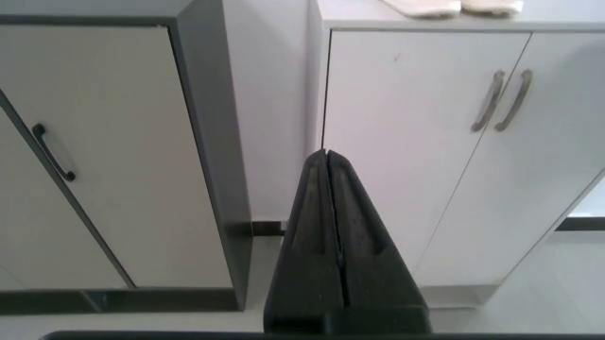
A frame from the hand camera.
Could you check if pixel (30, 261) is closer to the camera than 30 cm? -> Nope.
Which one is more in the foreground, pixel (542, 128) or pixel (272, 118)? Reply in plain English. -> Pixel (542, 128) is closest.
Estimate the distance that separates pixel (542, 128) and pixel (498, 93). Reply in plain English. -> About 11.2 cm, straight-line.
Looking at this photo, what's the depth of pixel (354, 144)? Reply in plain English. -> I'd say 43.8 cm.
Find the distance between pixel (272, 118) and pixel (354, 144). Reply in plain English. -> Somewhere around 30.9 cm.
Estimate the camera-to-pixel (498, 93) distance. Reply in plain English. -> Depth: 37.1 cm.
